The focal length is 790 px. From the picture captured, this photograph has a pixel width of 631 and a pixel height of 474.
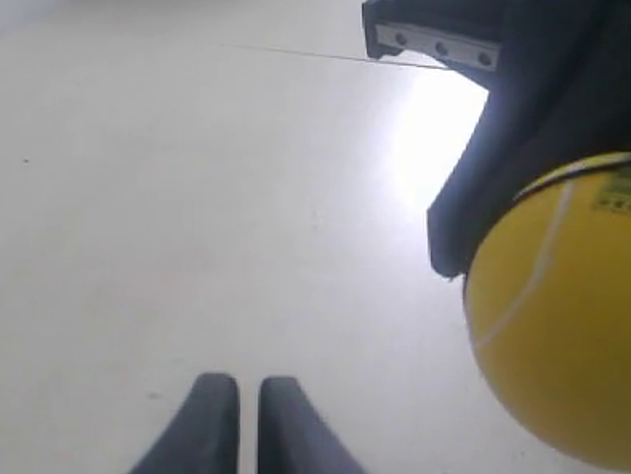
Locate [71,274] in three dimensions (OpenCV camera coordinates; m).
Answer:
(-0.141, 0.022, 0.446)

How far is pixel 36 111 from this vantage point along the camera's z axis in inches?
25.44

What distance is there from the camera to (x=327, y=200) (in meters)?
0.531

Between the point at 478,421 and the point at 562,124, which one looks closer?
the point at 562,124

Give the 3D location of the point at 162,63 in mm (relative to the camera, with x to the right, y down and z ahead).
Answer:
(-148, -168, 755)

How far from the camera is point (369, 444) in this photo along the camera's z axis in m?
0.347

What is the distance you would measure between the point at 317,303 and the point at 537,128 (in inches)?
9.23

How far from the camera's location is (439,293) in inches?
17.55

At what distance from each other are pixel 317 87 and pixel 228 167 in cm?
17.6

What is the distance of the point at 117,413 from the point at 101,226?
170 mm

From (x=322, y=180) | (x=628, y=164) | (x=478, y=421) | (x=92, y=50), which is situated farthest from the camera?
(x=92, y=50)

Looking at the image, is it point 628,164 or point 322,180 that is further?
point 322,180

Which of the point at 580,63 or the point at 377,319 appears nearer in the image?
the point at 580,63

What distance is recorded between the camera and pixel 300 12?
91.3 cm

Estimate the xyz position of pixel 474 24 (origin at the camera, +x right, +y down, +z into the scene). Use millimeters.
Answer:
(47, -63, 242)

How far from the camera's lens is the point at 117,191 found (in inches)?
21.01

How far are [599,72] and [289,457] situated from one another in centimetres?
15.5

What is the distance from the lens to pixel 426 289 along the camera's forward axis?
1.476 ft

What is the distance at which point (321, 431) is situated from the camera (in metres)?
0.094

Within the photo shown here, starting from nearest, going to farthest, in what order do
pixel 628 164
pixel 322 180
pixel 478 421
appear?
pixel 628 164, pixel 478 421, pixel 322 180

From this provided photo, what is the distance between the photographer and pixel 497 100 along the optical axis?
0.220 metres

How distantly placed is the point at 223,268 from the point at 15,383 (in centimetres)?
13.7

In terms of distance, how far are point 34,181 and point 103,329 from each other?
183 mm
